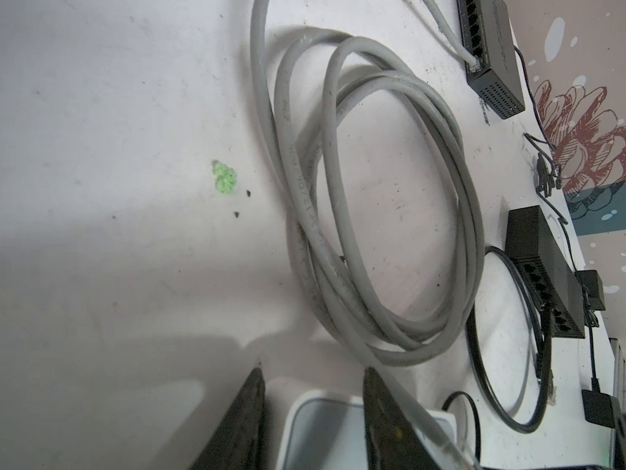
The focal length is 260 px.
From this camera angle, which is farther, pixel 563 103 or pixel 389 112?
pixel 563 103

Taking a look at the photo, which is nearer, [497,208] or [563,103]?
[497,208]

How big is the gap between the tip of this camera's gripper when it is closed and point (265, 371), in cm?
2.0

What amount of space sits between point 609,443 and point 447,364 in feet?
1.417

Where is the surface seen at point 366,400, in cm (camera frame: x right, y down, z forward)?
(1.8, 5.1, 8.8)

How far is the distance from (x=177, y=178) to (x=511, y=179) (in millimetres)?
382

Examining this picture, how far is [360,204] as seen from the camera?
0.500ft

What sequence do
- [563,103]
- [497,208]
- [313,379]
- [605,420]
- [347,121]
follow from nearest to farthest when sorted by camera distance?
[313,379], [347,121], [497,208], [605,420], [563,103]

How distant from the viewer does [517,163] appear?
356mm

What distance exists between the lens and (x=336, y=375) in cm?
12.4

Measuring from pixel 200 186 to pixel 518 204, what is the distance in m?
0.377

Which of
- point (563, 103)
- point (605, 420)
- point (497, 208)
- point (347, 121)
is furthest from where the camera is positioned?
point (563, 103)

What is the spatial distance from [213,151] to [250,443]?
9.3 cm

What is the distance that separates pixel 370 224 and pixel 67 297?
132 mm

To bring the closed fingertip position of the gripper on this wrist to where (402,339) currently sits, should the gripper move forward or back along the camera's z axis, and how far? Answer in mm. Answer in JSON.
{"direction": "forward", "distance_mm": 38}

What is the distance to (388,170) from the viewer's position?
0.574 ft

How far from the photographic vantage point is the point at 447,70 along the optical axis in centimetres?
26.6

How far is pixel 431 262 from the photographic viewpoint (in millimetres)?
187

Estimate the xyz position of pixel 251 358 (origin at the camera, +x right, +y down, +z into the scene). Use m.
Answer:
(-0.024, 0.044, 0.102)

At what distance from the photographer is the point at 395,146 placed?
18.4cm

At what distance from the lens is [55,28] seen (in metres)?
0.082

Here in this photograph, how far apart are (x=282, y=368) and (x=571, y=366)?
1.411ft

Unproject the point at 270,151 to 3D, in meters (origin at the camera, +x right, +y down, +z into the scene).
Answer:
(-0.019, -0.035, 0.119)

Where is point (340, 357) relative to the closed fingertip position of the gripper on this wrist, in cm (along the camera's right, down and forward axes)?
(1.4, 0.5, 3.2)

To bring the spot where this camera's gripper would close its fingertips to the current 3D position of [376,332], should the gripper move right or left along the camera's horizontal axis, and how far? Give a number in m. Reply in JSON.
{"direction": "right", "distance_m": 0.032}

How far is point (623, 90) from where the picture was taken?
45.3cm
